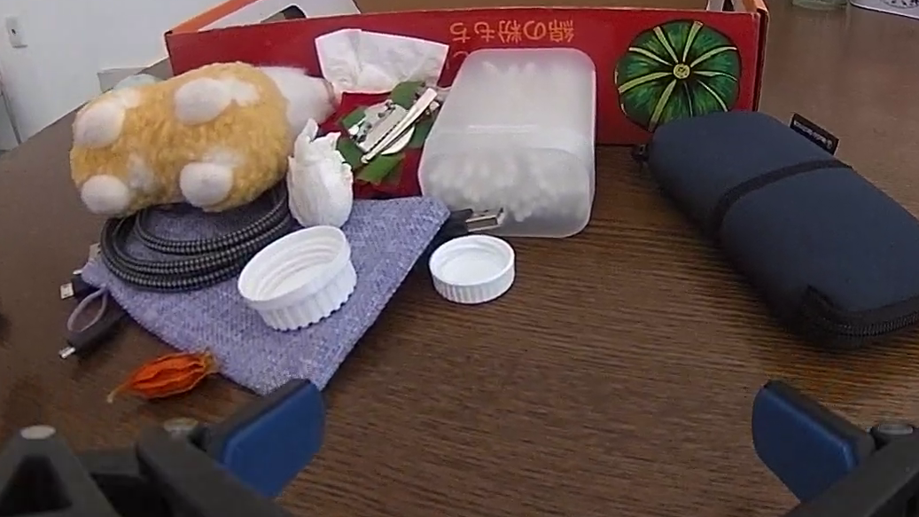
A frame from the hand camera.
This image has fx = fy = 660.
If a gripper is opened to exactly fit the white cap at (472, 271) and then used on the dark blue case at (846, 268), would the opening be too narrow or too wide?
too narrow
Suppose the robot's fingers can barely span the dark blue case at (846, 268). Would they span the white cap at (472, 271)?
yes
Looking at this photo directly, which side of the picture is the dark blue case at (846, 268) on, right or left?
right
